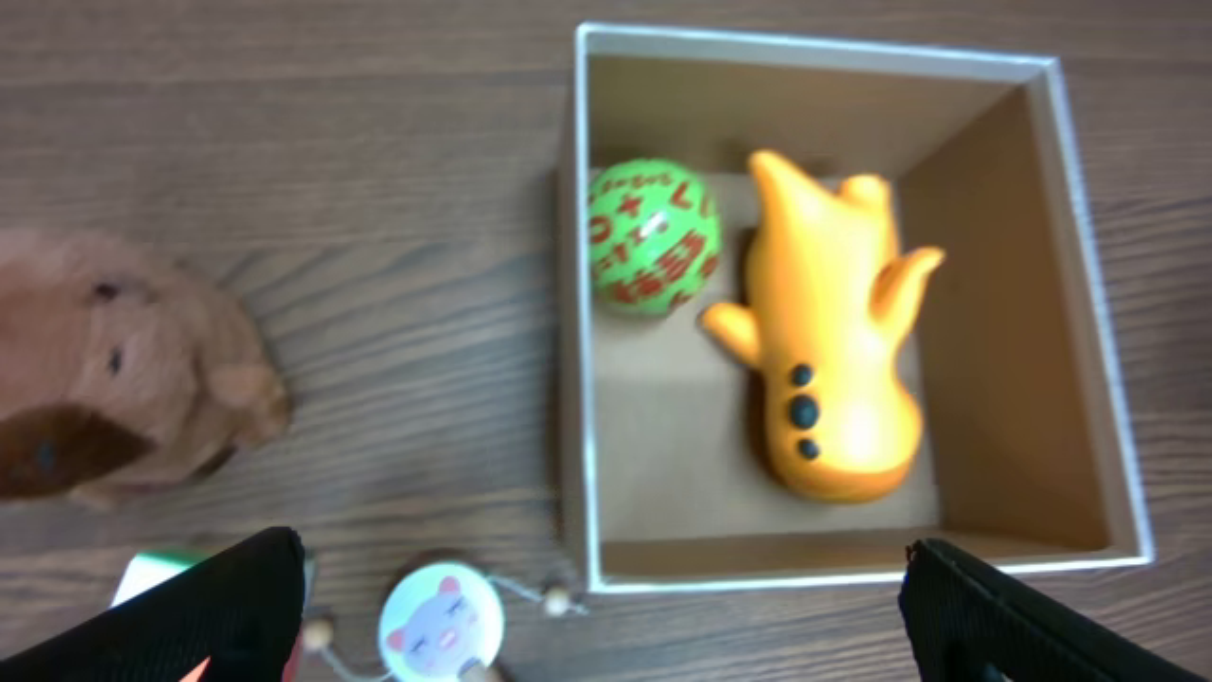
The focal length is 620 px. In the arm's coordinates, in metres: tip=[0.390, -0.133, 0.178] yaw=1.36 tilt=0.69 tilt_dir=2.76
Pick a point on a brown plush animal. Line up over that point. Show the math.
Brown plush animal: pixel (141, 385)
Where the gripper would land: (547, 509)
Offset right in the picture ≈ -0.125 m
Offset up in the picture ≈ 0.038 m
Picture right, in the arm's axes = (cos(yaw), sin(yaw)) = (cos(1.36), sin(1.36)) = (0.209, 0.978)
Picture up, in the arm's axes = (-sin(yaw), cos(yaw)) = (-0.978, 0.209)
Move = offset right × picture right + offset up × picture up = -0.125 × (0.209, 0.978) + 0.038 × (-0.978, 0.209) = (-0.063, -0.114) m
Target = tip + move = (0.390, -0.133) + (-0.063, -0.114) = (0.327, -0.247) m
Length of the move = √((-0.063)² + (-0.114)²) = 0.130 m
Lined up already (within 0.02 m)? 0.130 ≥ 0.02, so no
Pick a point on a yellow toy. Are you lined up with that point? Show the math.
Yellow toy: pixel (819, 332)
Where the gripper would land: (547, 509)
Offset right in the picture ≈ 0.104 m
Offset up in the picture ≈ 0.071 m
Picture right, in the arm's axes = (cos(yaw), sin(yaw)) = (cos(1.36), sin(1.36)) = (0.209, 0.978)
Picture up, in the arm's axes = (-sin(yaw), cos(yaw)) = (-0.978, 0.209)
Move = offset right × picture right + offset up × picture up = 0.104 × (0.209, 0.978) + 0.071 × (-0.978, 0.209) = (-0.048, 0.117) m
Target = tip + move = (0.390, -0.133) + (-0.048, 0.117) = (0.342, -0.016) m
Length of the move = √((-0.048)² + 0.117²) = 0.126 m
Lined up (within 0.02 m)? 0.126 ≥ 0.02, so no
